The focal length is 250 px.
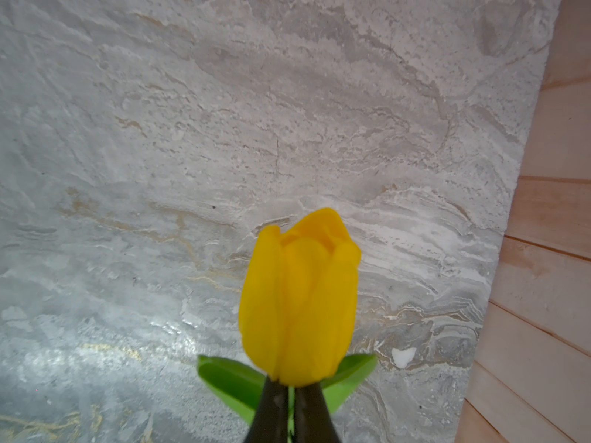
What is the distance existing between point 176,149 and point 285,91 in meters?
0.067

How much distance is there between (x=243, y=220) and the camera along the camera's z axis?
0.149 m

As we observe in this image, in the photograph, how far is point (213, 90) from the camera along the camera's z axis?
0.131 meters

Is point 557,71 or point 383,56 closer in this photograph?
point 383,56

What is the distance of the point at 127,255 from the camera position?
5.53 inches

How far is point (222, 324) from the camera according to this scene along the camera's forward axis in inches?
6.33

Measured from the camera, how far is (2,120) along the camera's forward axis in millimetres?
116

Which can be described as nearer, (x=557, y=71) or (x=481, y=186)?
(x=481, y=186)

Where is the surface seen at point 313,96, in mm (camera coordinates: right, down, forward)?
(10, -67, 141)

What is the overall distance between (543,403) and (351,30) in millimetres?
325

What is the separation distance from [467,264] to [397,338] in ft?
0.246

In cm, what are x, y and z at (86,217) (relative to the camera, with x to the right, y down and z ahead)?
(-11.3, -0.2, 13.2)

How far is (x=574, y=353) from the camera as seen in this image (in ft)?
0.667

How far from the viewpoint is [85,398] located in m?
0.155

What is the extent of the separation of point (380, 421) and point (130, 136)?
264mm

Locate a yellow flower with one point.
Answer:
(298,299)

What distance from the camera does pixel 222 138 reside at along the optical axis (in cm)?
13.7

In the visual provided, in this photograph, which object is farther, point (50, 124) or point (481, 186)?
point (481, 186)
